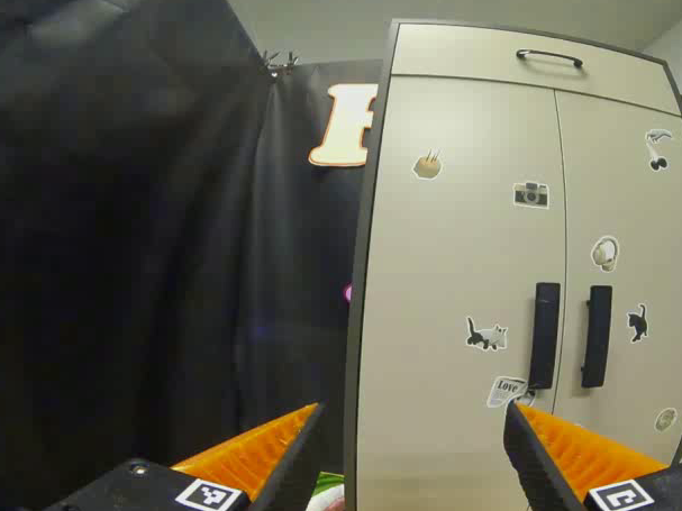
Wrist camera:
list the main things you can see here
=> cabinet, stickers, black sheet, letter-shaped sign, gripper fingers
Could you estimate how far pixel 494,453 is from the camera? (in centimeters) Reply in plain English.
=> The distance from the camera to pixel 494,453 is 37.8 centimetres.
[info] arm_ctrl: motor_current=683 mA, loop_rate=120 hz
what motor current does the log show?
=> the log shows a motor current of 683 mA.
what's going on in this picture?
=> a gripper with two orange fingers is facing a pale, dark-edged cabinet covered in a few stickers, with a black sheet hanging beside it.
